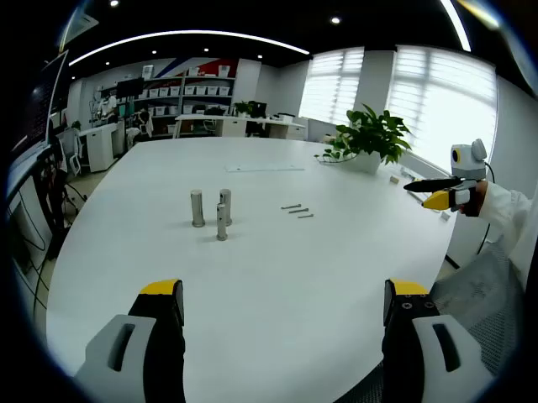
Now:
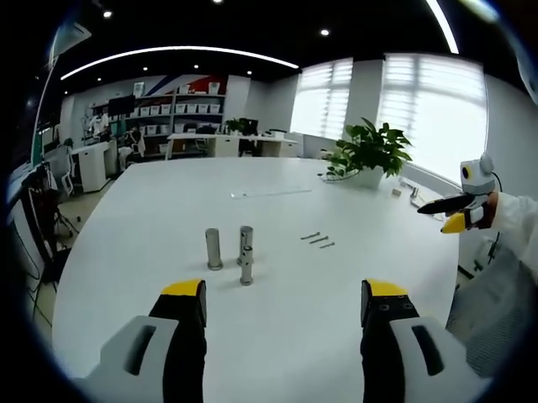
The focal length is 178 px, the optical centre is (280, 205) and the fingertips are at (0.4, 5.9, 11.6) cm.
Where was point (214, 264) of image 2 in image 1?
[198, 222]
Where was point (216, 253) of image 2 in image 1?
[199, 213]
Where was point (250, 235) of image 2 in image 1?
[228, 196]
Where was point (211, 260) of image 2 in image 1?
[195, 219]
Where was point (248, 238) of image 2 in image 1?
[226, 199]
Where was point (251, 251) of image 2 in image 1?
[226, 209]
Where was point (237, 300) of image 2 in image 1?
[210, 251]
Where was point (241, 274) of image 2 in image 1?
[217, 230]
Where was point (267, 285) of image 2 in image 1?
[240, 241]
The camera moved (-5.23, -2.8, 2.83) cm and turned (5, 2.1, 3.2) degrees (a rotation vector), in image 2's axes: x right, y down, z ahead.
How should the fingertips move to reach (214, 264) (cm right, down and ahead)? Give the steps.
Match in image 1: (198, 222)
Lens distortion: too large to triangulate
Estimated depth ≈ 24.8 cm
Right of the camera ≈ -10.0 cm
Down from the camera ≈ 9.0 cm
From the fingertips = (right, down, depth) - fingertips = (-10.0, 9.0, 24.8) - (0.4, 5.9, 11.6) = (-10.4, 3.1, 13.2) cm
Between the fingers? no
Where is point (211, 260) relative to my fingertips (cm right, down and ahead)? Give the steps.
Match in image 1: (195, 219)
Lens distortion: too large to triangulate
Estimated depth ≈ 24.4 cm
Right of the camera ≈ -10.4 cm
Down from the camera ≈ 8.3 cm
From the fingertips = (right, down, depth) - fingertips = (-10.4, 8.3, 24.4) - (0.4, 5.9, 11.6) = (-10.8, 2.4, 12.8) cm
Between the fingers? no
